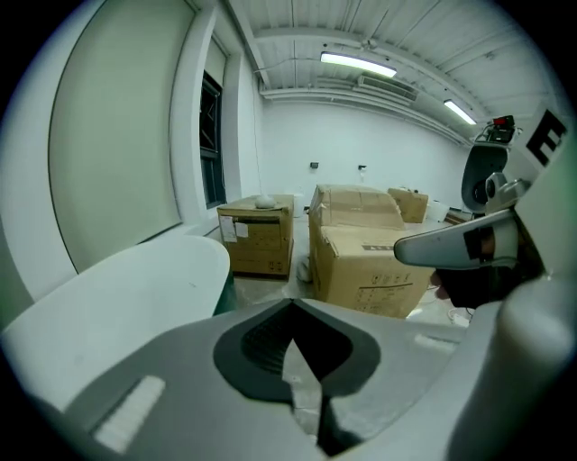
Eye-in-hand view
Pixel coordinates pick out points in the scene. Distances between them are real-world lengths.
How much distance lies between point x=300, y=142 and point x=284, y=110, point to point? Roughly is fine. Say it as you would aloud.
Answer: Three feet
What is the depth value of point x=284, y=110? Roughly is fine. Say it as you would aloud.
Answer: Eight feet
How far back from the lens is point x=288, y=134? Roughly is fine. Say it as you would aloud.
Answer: Eight feet
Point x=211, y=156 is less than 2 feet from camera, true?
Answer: No
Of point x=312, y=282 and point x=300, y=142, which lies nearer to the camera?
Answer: Point x=312, y=282
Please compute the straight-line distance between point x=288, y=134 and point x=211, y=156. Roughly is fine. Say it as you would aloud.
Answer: Six feet
